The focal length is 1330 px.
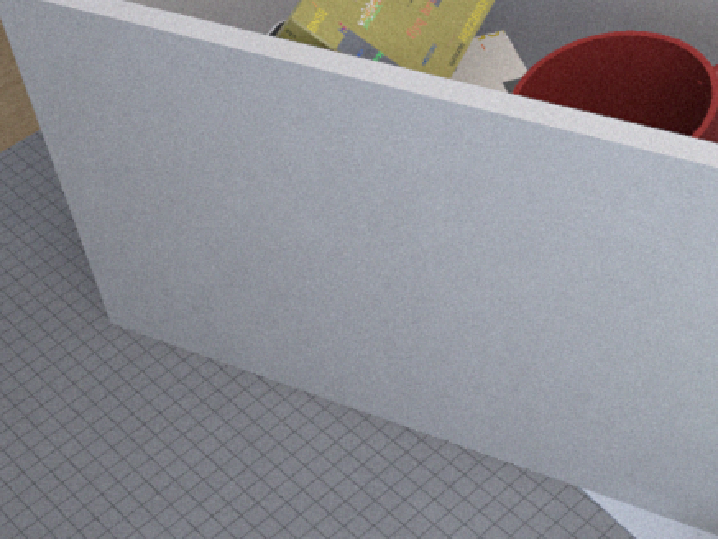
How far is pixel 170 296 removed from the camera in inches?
27.48

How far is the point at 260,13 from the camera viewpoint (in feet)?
2.552

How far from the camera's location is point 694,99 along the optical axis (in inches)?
22.83

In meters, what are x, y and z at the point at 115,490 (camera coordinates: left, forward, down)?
(0.122, 0.668, 0.111)

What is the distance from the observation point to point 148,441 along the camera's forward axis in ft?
2.257

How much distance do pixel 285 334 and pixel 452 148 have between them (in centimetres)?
18.5

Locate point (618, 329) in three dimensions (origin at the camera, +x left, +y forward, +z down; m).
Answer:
(-0.107, 0.545, 0.025)

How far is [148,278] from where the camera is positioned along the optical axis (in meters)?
0.696

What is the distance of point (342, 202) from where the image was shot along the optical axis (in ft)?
1.891

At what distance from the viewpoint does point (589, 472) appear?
625 millimetres

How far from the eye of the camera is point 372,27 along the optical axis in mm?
548

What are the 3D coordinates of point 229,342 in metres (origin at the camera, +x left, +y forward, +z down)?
(0.068, 0.701, 0.039)

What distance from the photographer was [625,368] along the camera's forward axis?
560 millimetres
